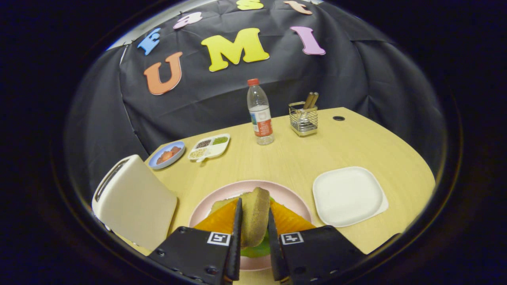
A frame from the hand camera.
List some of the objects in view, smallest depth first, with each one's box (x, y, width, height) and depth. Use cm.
- white divided tray: [313, 167, 76, 60]; 17.4 cm
- pink plate: [189, 180, 122, 91]; 20.7 cm
- clear plastic bottle: [247, 78, 27, 67]; 34.9 cm
- metal wire basket: [288, 101, 30, 35]; 39.3 cm
- white divided tray: [187, 133, 43, 28]; 42.6 cm

